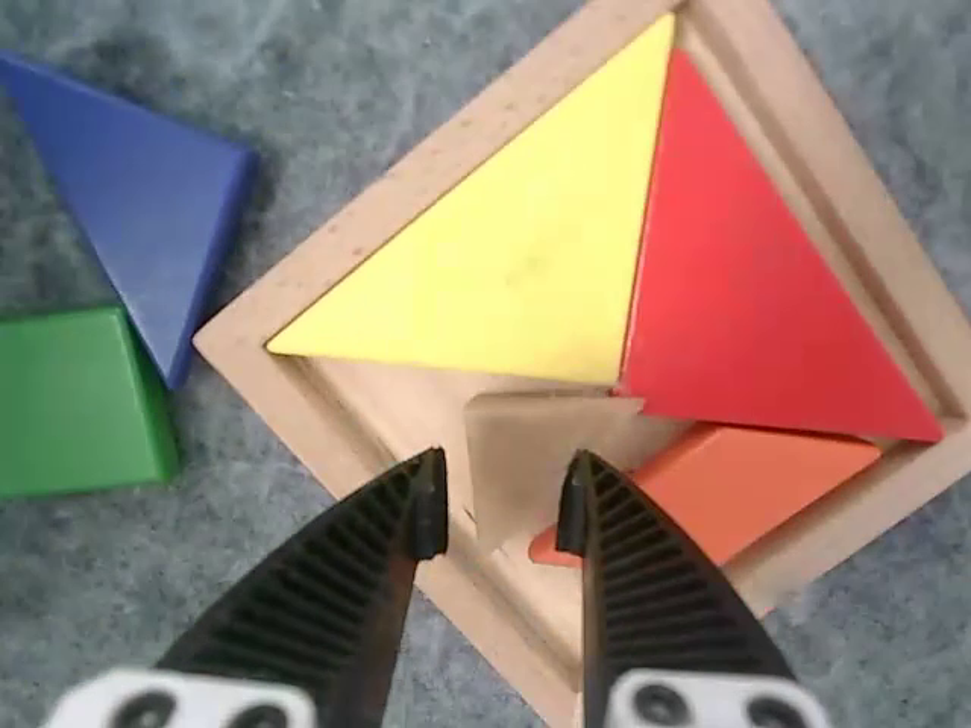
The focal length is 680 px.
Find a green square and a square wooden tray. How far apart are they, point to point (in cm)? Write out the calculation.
Green square: pixel (76, 402), depth ≈ 13.6 cm
Square wooden tray: pixel (425, 182), depth ≈ 13.0 cm
Offset across the image ≈ 8.1 cm
Depth offset = 13.6 - 13.0 = 0.6 cm
Straight-line distance = sqrt(offset across the image^2 + depth offset^2) = sqrt(8.1^2 + 0.6^2) = 8.1 cm
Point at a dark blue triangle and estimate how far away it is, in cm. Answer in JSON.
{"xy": [143, 188], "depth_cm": 12.6}
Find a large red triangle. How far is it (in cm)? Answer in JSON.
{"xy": [742, 302], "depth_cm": 13.7}
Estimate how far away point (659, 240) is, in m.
0.134
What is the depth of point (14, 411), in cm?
13.5
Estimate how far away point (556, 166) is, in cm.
13.2
